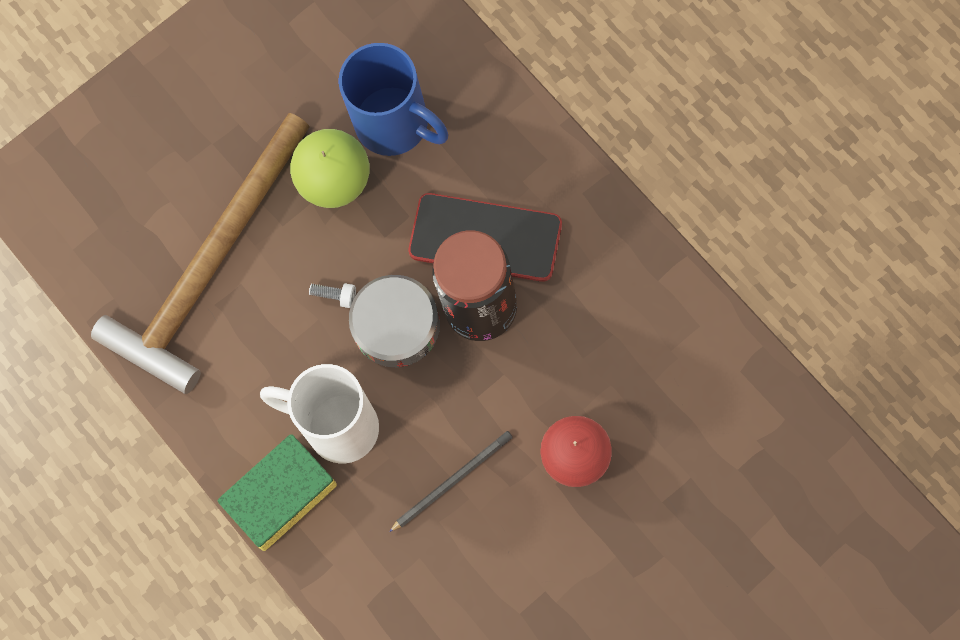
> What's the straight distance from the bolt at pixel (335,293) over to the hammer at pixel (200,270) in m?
Roughly 0.13 meters
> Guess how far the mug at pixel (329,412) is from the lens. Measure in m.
Roughly 1.82 meters
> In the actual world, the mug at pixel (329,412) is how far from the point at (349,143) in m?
Roughly 0.26 meters
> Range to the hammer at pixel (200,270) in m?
Roughly 1.85 meters
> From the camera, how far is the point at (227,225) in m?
Roughly 1.86 meters
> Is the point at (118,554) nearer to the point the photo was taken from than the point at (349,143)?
No
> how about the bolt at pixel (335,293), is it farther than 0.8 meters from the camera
Yes
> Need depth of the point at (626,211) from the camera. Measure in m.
Roughly 1.86 meters
